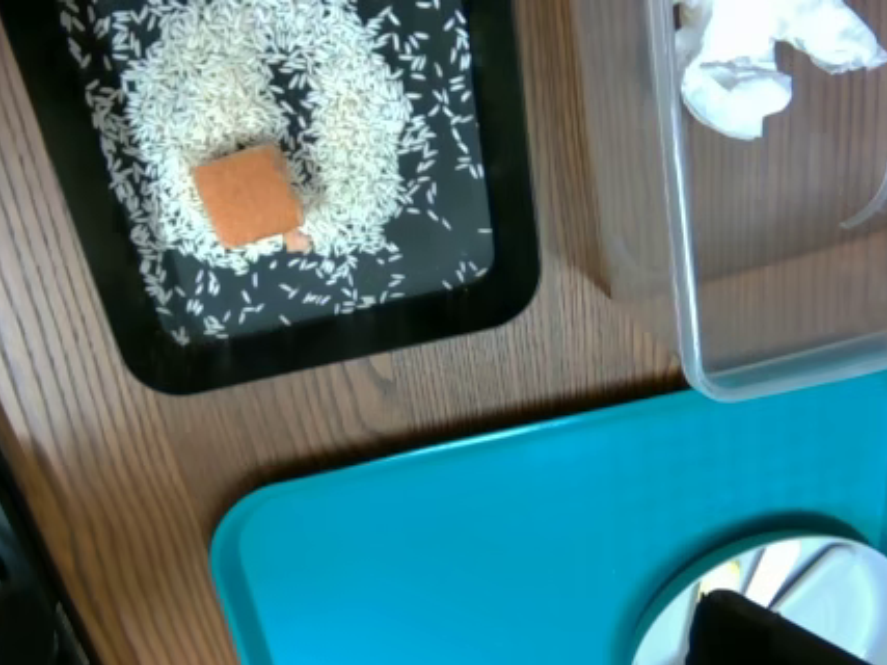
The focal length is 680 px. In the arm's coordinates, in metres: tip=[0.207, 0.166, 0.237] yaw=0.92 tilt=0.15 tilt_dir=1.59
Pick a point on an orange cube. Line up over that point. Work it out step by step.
Orange cube: pixel (242, 183)
Going straight down, the gripper lands at: (310, 266)
Gap right in the image ~ -0.028 m
Gap up in the image ~ 0.040 m
Image right, in the arm's axes = (cos(yaw), sin(yaw)) = (cos(0.92), sin(0.92)) = (0.606, 0.796)
Image up, in the arm's axes = (-sin(yaw), cos(yaw)) = (-0.796, 0.606)
Move = gap right * image right + gap up * image up = -0.028 * (0.606, 0.796) + 0.040 * (-0.796, 0.606) = (-0.049, 0.002) m
Target = tip + move = (0.207, 0.166) + (-0.049, 0.002) = (0.158, 0.168) m
Length of the move = sqrt((-0.049)**2 + 0.002**2) = 0.049 m
Lined up before the move (within 0.02 m)? 0.049 >= 0.02, so no
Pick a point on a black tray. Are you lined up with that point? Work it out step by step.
Black tray: pixel (183, 370)
Going straight down, the gripper lands at: (310, 266)
Gap right in the image ~ -0.062 m
Gap up in the image ~ -0.049 m
Image right, in the arm's axes = (cos(yaw), sin(yaw)) = (cos(0.92), sin(0.92)) = (0.606, 0.796)
Image up, in the arm's axes = (-sin(yaw), cos(yaw)) = (-0.796, 0.606)
Move = gap right * image right + gap up * image up = -0.062 * (0.606, 0.796) + (-0.049) * (-0.796, 0.606) = (0.001, -0.079) m
Target = tip + move = (0.207, 0.166) + (0.001, -0.079) = (0.208, 0.087) m
Length of the move = sqrt(0.001**2 + (-0.079)**2) = 0.079 m
Lined up (within 0.02 m)? 0.079 >= 0.02, so no
